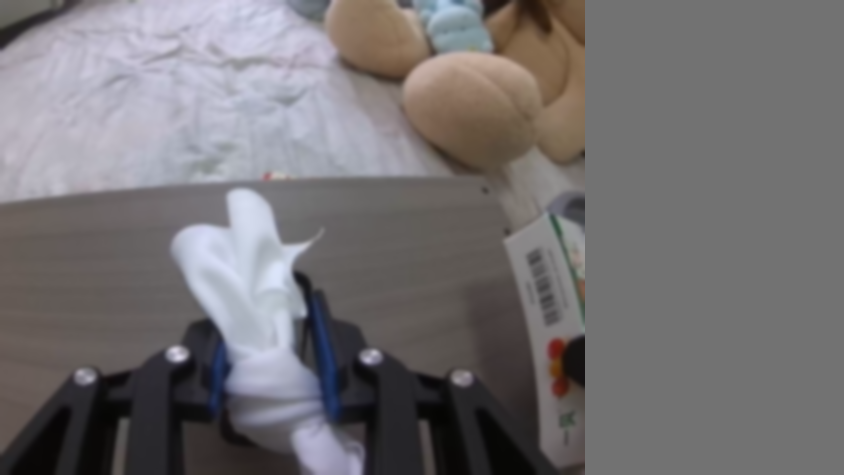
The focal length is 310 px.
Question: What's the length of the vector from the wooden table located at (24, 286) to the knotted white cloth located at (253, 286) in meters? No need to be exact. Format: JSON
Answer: {"answer_m": 0.16}

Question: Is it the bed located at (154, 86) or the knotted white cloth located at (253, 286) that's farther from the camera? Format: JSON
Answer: {"answer": "bed"}

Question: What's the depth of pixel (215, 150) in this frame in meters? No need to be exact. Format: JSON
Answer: {"answer_m": 0.36}

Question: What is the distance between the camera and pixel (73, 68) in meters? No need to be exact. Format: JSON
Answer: {"answer_m": 0.47}

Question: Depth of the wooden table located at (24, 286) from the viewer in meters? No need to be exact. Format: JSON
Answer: {"answer_m": 0.14}

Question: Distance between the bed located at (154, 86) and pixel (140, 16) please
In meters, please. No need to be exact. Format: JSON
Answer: {"answer_m": 0.55}

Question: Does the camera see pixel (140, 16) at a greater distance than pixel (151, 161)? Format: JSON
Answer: {"answer": true}

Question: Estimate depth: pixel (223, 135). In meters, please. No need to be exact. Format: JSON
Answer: {"answer_m": 0.38}

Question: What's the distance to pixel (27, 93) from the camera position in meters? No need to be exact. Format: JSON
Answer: {"answer_m": 0.41}

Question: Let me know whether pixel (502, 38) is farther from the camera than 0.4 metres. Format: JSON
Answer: {"answer": true}

